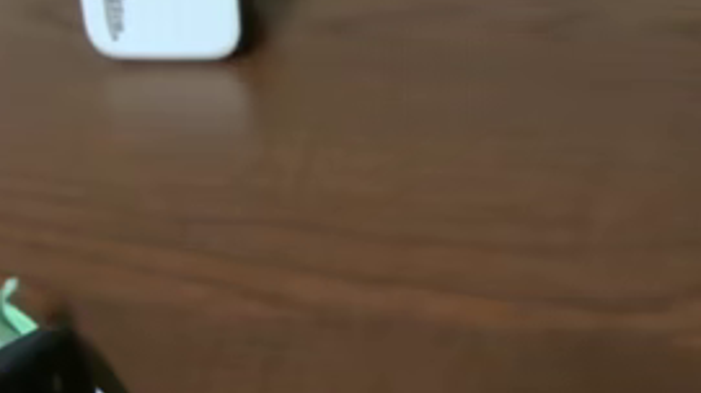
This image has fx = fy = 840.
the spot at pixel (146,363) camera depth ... 13 inches.
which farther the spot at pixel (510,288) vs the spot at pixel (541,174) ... The spot at pixel (541,174).
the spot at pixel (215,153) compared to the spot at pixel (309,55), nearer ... The spot at pixel (215,153).
